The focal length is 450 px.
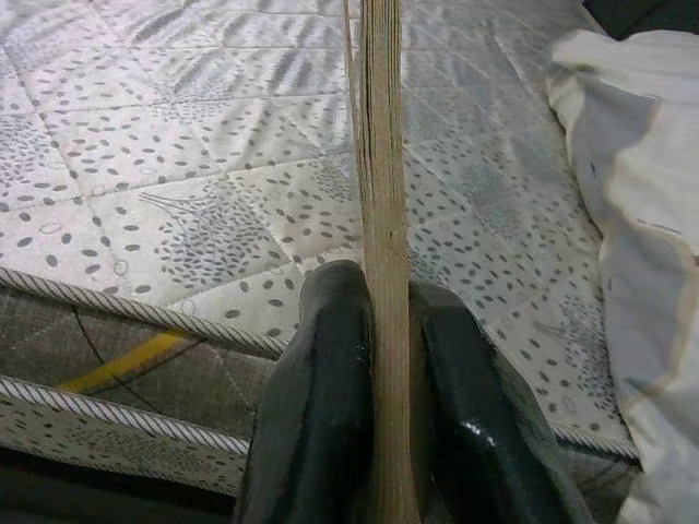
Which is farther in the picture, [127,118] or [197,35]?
[197,35]

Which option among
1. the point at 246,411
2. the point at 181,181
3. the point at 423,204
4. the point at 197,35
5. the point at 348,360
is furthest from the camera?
the point at 197,35

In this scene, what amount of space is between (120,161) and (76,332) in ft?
0.459

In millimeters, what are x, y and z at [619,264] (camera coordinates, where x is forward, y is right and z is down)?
(382, 231, 3)

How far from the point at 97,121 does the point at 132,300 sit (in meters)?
0.179

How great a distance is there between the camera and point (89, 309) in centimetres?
25.5

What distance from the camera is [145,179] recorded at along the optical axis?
32.5 cm

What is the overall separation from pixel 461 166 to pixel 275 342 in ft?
0.995

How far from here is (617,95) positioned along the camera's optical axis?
0.490m

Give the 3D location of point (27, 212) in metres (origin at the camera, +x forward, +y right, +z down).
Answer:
(0.280, -0.207, -0.031)

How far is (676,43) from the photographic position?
0.534m

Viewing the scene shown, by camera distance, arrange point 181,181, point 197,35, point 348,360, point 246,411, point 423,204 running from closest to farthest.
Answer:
point 348,360, point 246,411, point 181,181, point 423,204, point 197,35

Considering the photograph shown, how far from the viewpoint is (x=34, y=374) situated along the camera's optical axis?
267 mm

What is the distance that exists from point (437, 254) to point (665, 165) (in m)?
0.216

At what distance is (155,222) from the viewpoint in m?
0.302

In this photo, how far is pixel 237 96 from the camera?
1.428ft

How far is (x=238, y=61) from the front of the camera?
48.3 cm

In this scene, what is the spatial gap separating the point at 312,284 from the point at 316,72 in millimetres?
489

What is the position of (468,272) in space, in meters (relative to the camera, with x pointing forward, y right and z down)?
(0.366, 0.095, 0.009)

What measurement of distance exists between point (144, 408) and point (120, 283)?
81mm

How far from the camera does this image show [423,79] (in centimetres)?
60.1

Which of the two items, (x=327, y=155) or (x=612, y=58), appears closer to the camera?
(x=327, y=155)

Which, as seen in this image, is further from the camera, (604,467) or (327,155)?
(327,155)
